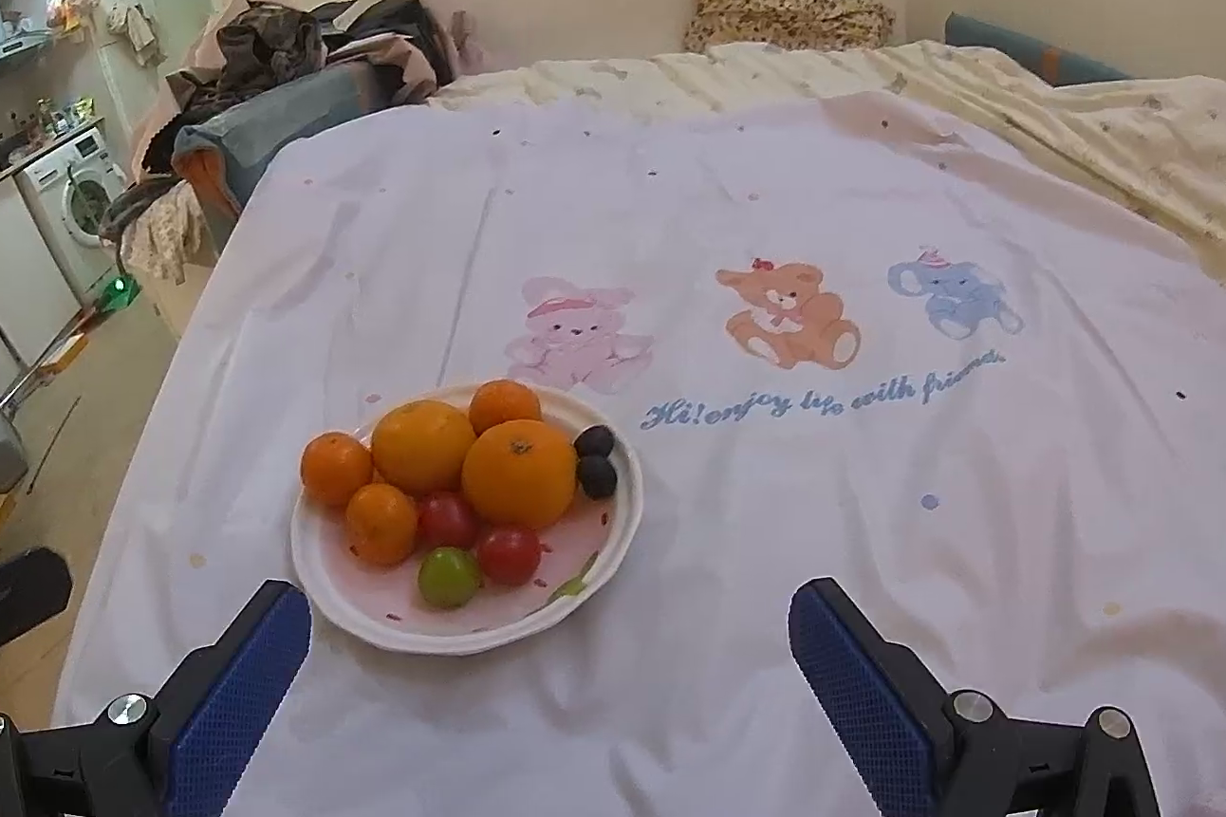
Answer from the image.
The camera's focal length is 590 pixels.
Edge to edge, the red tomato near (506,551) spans 0.032 m.
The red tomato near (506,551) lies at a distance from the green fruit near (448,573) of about 0.031 m.
